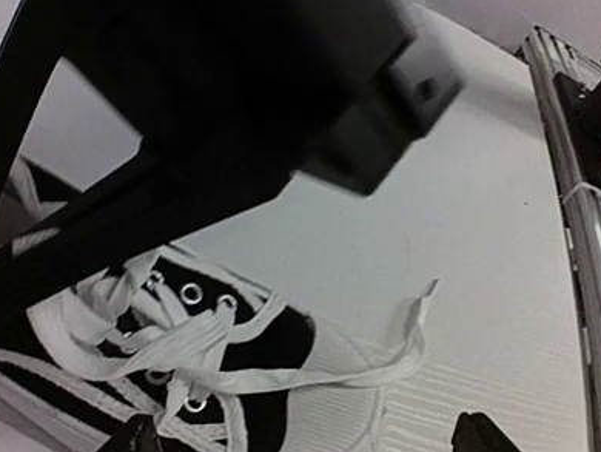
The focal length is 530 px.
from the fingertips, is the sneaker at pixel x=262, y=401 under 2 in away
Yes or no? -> No.
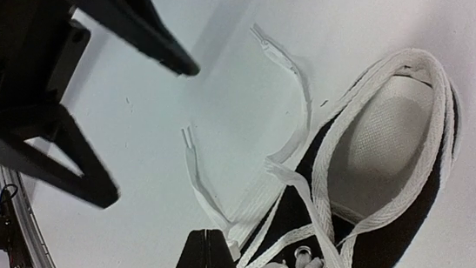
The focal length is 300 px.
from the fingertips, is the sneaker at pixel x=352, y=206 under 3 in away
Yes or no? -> No.
